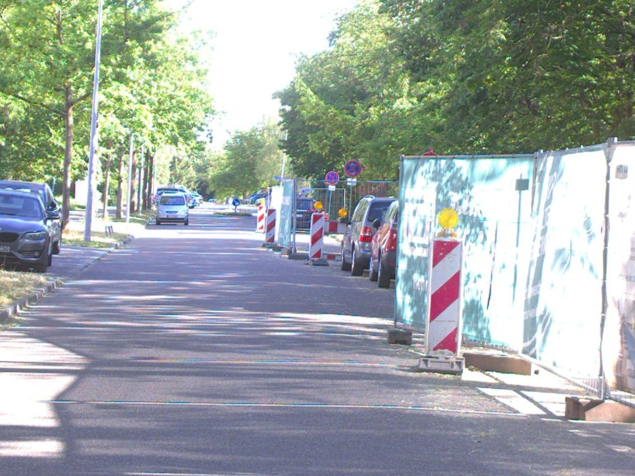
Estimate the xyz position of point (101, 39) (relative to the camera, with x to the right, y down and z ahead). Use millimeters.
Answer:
(-6670, -6087, 58388)

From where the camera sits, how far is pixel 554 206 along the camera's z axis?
16.5 m

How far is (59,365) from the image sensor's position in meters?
16.6

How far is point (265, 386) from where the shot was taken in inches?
598

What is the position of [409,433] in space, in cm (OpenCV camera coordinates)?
(60, 127, 1240)

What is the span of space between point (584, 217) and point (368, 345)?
5.06m

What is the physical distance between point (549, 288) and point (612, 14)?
22440 mm

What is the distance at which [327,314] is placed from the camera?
2439cm

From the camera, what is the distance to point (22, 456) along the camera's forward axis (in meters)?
11.0

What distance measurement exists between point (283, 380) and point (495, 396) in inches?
72.0

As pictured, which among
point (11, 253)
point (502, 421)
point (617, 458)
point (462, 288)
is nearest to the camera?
point (617, 458)

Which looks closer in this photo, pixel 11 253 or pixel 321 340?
pixel 321 340

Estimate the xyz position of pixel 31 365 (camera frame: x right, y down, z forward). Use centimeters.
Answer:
(-251, 112, 1659)

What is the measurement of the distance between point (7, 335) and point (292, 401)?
6498mm

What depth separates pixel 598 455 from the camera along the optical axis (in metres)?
11.8

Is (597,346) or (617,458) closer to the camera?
(617,458)

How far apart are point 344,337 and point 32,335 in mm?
3340

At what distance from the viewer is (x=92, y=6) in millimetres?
66647

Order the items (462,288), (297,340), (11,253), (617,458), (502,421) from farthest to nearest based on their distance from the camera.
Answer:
1. (11,253)
2. (297,340)
3. (462,288)
4. (502,421)
5. (617,458)

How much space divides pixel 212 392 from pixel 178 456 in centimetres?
354

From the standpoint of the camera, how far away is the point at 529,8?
33.7m

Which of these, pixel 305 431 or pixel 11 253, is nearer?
pixel 305 431

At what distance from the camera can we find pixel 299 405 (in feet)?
45.3
